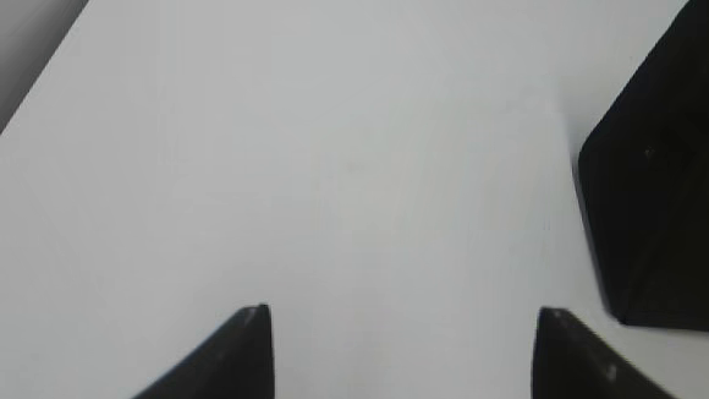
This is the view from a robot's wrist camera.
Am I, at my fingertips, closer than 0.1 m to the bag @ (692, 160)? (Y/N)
N
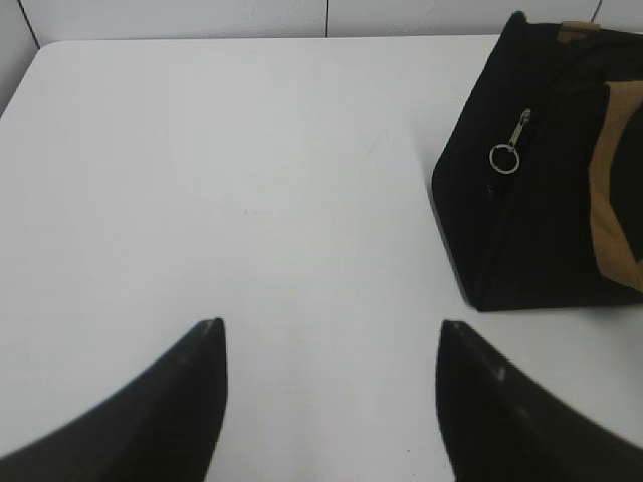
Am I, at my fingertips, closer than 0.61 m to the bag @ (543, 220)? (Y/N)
Y
